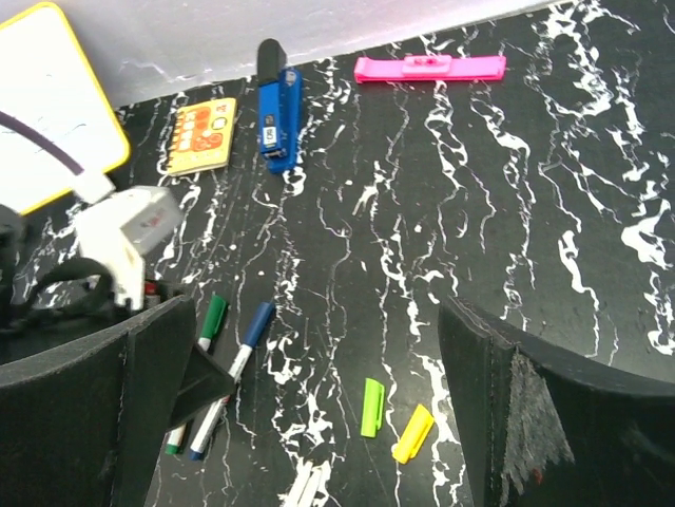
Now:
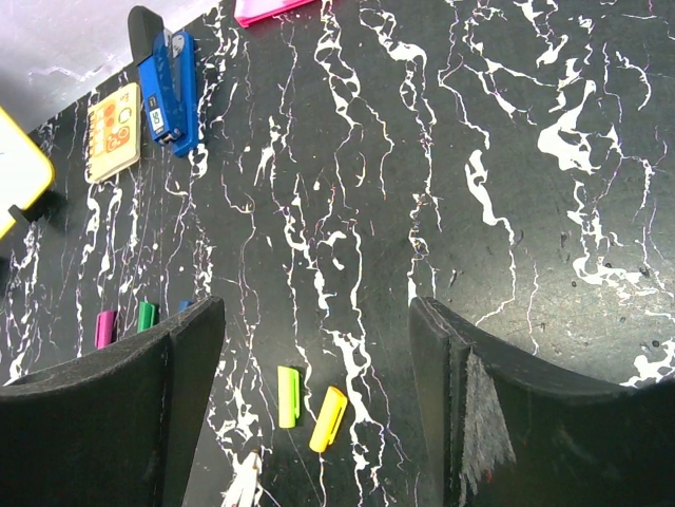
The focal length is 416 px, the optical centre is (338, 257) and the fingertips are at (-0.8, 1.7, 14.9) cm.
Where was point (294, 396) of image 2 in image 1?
[377, 409]
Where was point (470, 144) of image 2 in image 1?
[564, 225]
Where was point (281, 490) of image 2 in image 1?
[349, 498]
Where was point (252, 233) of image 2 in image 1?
[346, 256]
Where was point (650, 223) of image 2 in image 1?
out of view
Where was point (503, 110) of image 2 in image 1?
[594, 206]
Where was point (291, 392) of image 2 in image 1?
[375, 404]
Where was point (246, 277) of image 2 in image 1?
[334, 293]
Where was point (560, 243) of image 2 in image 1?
[638, 316]
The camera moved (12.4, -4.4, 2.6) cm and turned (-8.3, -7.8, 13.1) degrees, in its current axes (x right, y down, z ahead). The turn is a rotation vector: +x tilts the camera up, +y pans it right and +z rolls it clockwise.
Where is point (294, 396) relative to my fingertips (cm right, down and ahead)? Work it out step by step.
In image 1: (377, 409)
Lens distortion: small
Corrected for the turn = (377, 409) rotated by (8.3, 7.8, -13.1) degrees = (459, 328)
Parallax in x = 459 - 294 = 165 px
Pixels from centre = 459 - 338 = 121 px
Depth = (focal length * move right - pixels from centre * move ahead) / parallax = (416 * 12.4 - 121 * 2.6) / 165 = (5158.4 - 314.6) / 165 = 4843.8 / 165 = 29.4 cm
Right of the camera = (x - centre x) * depth / focal length = (294 - 338) * 29.4 / 416 = -3.1 cm
Down from the camera = (y - centre y) * depth / focal length = (396 - 257) * 29.4 / 416 = 9.8 cm
Offset = (right, down, depth) - fingertips = (-3.1, 9.8, 29.4) - (-0.8, 1.7, 14.9) = (-2.3, 8.1, 14.5) cm
Between the fingers? no
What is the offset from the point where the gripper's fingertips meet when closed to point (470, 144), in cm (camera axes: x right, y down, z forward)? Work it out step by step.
In image 1: (564, 225)
Lens distortion: small
Corrected for the turn = (564, 225) rotated by (8.3, 7.8, -13.1) degrees = (630, 94)
Parallax in x = 630 - 470 = 160 px
Pixels from centre = 630 - 338 = 292 px
Depth = (focal length * move right - pixels from centre * move ahead) / parallax = (416 * 12.4 - 292 * 2.6) / 160 = (5158.4 - 759.2) / 160 = 4399.2 / 160 = 27.5 cm
Right of the camera = (x - centre x) * depth / focal length = (470 - 338) * 27.5 / 416 = 8.7 cm
Down from the camera = (y - centre y) * depth / focal length = (144 - 257) * 27.5 / 416 = -7.5 cm
Offset = (right, down, depth) - fingertips = (8.7, -7.5, 27.5) - (-0.8, 1.7, 14.9) = (9.5, -9.2, 12.6) cm
Between the fingers? no
